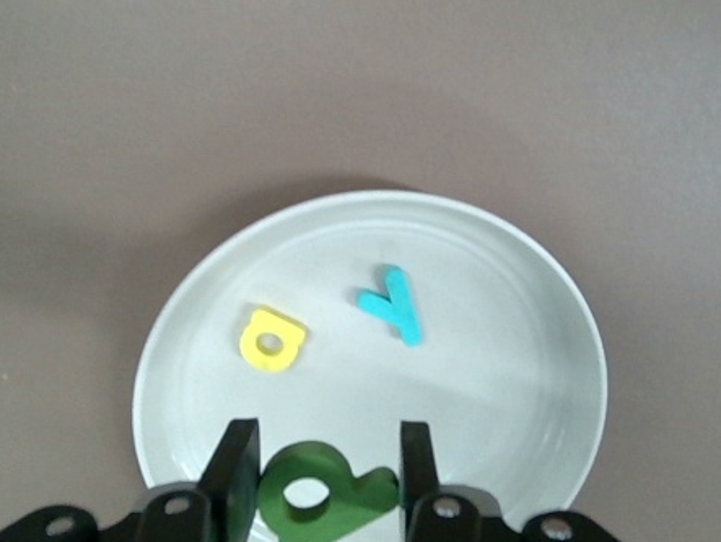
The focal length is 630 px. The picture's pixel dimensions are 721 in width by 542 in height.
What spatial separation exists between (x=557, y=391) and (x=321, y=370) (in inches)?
4.13

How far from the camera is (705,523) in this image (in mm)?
326

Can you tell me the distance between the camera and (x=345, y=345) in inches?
10.90

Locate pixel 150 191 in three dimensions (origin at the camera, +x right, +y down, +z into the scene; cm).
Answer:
(-8.5, -3.3, 25.6)

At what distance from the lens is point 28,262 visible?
0.859 ft

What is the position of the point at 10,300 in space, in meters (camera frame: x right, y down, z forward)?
(-0.147, 0.012, 0.266)

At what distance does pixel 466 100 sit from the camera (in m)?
0.252

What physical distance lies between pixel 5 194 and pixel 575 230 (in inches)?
9.35

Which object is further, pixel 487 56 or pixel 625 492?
pixel 625 492

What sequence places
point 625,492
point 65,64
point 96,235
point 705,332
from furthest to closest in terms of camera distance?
point 625,492 → point 705,332 → point 96,235 → point 65,64

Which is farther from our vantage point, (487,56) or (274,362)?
(274,362)

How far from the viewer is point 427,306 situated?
27.3 centimetres

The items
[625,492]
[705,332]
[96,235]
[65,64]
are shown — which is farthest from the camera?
[625,492]

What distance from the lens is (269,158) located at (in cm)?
25.4

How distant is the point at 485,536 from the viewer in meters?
0.117

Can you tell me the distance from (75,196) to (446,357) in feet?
0.558

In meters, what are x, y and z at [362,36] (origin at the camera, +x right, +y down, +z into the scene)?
(0.001, -0.092, 0.242)

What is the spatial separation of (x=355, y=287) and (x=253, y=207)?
54 mm

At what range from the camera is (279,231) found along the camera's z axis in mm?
246

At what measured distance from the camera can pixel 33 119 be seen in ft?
0.799

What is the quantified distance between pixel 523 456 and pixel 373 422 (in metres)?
0.071

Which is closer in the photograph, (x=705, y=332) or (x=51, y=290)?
(x=51, y=290)

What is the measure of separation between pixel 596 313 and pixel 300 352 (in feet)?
0.442
